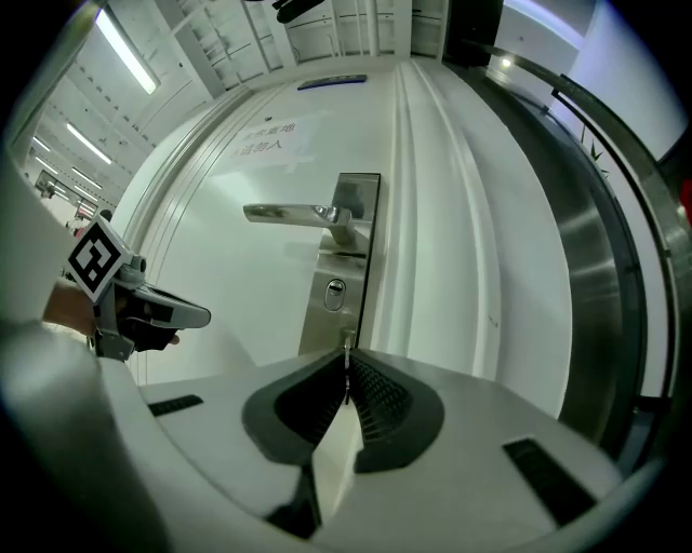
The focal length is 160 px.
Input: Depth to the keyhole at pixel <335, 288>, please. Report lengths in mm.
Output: 201
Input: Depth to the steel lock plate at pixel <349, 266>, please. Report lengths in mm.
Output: 205
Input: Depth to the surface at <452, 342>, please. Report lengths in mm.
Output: 133
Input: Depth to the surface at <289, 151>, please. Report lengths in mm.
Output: 306
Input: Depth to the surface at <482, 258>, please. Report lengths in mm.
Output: 142
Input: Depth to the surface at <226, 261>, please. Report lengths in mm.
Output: 246
